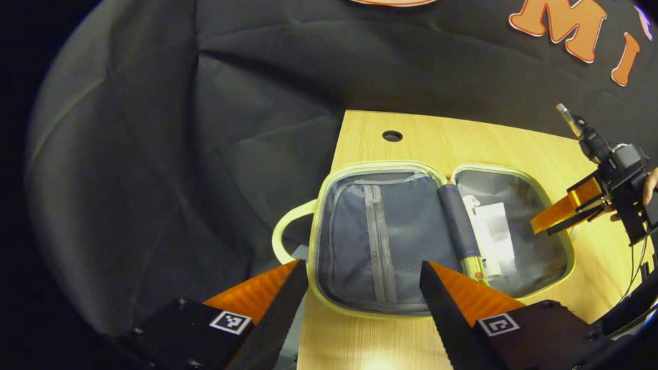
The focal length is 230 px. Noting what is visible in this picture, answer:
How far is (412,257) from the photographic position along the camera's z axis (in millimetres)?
292

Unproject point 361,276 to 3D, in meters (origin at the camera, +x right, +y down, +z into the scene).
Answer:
(0.039, 0.139, 0.282)

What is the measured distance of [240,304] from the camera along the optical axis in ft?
0.303

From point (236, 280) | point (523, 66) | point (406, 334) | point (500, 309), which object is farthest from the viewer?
point (236, 280)

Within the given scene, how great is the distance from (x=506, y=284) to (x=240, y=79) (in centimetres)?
78.5

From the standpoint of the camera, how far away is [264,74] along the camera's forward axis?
545mm

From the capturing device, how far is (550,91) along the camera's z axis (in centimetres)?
39.4

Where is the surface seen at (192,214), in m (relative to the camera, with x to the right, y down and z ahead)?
(-0.422, 0.105, 0.614)

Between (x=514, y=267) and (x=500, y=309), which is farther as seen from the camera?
(x=514, y=267)

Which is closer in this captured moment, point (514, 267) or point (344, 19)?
point (514, 267)

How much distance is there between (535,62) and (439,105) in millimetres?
353

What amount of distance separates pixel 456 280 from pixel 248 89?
2.157ft

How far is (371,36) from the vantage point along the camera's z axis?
1.424 ft

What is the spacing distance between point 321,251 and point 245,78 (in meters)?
0.541

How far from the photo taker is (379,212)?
0.360m

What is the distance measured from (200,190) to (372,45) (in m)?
0.661

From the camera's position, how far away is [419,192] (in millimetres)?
380

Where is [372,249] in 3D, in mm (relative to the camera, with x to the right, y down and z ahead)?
(60, 106, 313)

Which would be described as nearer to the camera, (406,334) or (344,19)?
(406,334)

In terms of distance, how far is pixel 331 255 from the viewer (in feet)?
1.008

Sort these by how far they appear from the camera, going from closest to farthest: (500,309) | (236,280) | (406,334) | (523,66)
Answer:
1. (500,309)
2. (406,334)
3. (523,66)
4. (236,280)

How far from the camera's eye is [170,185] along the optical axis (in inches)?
20.43

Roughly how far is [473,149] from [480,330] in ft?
2.054
